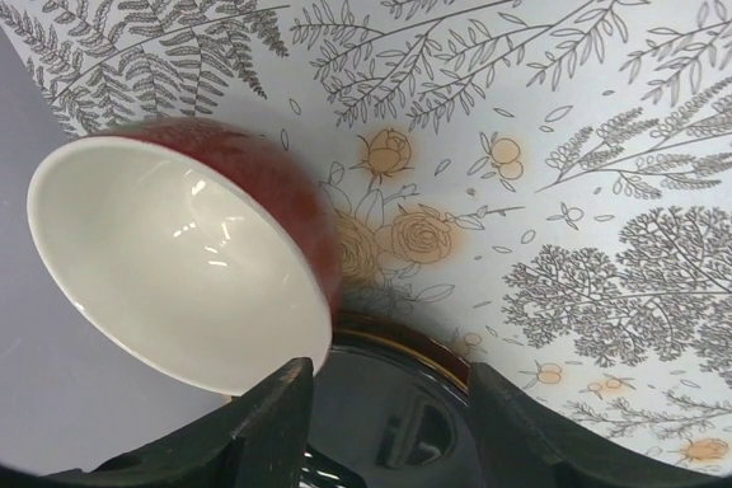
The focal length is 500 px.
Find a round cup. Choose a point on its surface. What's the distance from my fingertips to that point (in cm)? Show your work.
Where the fingertips would meet: at (389, 370), depth ~ 14.9 cm
Round cup: at (182, 231), depth ~ 22.3 cm
Forward = object depth - fingertip depth = 22.3 - 14.9 = 7.4 cm
Right of the fingertips ~ -9.4 cm
Down from the fingertips ~ -5.3 cm
Total distance = sqrt(forward**2 + right**2 + down**2) = sqrt(7.4**2 + (-9.4)**2 + (-5.3)**2) = 13.1 cm
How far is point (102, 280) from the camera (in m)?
0.204
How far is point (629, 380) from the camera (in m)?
0.239
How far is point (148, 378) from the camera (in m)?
0.321
